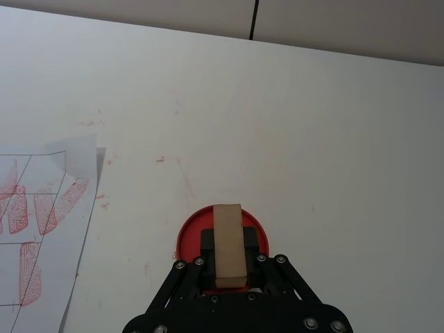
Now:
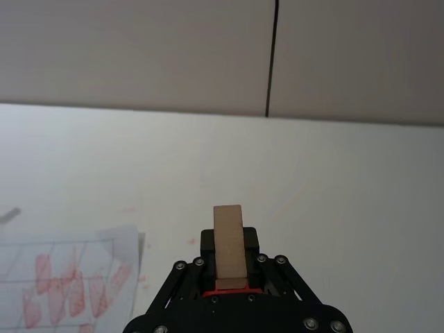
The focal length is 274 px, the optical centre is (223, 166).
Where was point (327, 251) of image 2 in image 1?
[310, 176]
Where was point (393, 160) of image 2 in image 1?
[382, 94]
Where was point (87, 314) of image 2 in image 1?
[31, 231]
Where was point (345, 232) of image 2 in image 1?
[330, 159]
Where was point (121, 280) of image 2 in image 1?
[74, 197]
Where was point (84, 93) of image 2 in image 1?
out of view
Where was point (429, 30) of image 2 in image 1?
out of view
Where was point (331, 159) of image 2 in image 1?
[318, 87]
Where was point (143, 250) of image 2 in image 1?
[102, 166]
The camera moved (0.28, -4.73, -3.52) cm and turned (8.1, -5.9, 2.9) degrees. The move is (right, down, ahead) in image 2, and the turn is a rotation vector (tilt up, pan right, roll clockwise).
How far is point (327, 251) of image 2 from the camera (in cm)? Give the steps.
In image 1: (310, 176)
Lens distortion: small
Without the rotation = (310, 176) rotated by (-8.1, 5.9, -2.9) degrees = (345, 211)
Parallax in y = 211 - 251 = -40 px
Pixels from centre = 211 - 166 = 45 px
Depth = (focal length · move down - pixels from centre · move ahead) / parallax = (274 · (-4.73) - 45 · (-3.52)) / (-40) = (-1296.02 - (-158.4)) / (-40) = -1137.62 / (-40) = 28.4 cm
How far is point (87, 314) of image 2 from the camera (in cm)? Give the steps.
In image 1: (31, 231)
Lens distortion: small
Without the rotation = (31, 231) rotated by (-8.1, 5.9, -2.9) degrees = (67, 277)
Parallax in y = 277 - 314 = -37 px
Pixels from centre = 277 - 166 = 111 px
Depth = (focal length · move down - pixels from centre · move ahead) / parallax = (274 · (-4.73) - 111 · (-3.52)) / (-37) = (-1296.02 - (-390.72)) / (-37) = -905.3 / (-37) = 24.5 cm
